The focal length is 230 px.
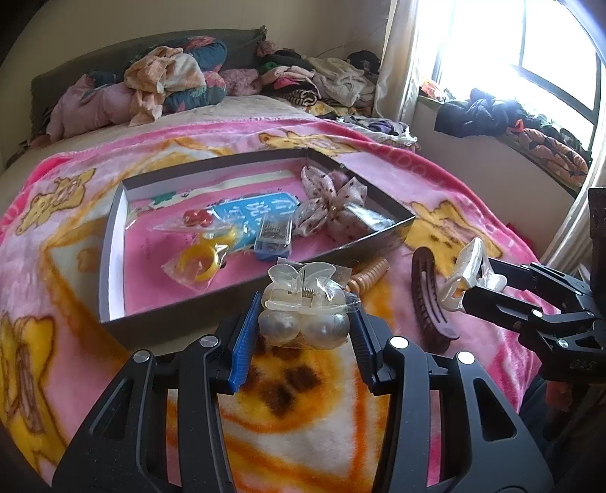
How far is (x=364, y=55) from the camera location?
1551 millimetres

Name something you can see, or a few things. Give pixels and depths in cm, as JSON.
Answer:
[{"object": "box", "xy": [113, 242], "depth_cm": 17.0}, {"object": "bagged pearl clip", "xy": [303, 303], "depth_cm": 10.1}]

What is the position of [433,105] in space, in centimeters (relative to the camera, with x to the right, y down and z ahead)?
(100.9, -104.4, 137.0)

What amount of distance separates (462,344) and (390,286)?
9.6cm

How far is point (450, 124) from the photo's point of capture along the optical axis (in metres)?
1.26

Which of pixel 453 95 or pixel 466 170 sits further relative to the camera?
pixel 453 95

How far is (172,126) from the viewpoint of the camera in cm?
65.1

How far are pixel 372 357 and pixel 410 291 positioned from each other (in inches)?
6.13

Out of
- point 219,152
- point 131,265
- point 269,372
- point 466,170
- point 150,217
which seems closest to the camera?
point 269,372

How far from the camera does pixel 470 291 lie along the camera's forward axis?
10.9 cm

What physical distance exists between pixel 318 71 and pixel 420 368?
1933mm

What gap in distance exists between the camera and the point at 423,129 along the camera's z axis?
1.50m

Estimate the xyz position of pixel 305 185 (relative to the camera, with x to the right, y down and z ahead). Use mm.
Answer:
(3, -65, 266)

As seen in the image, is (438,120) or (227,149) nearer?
(227,149)

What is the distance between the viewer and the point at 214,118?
2.369 feet

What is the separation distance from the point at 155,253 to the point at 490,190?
1.69 metres

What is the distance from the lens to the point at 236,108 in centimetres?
91.0

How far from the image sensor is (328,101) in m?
1.49
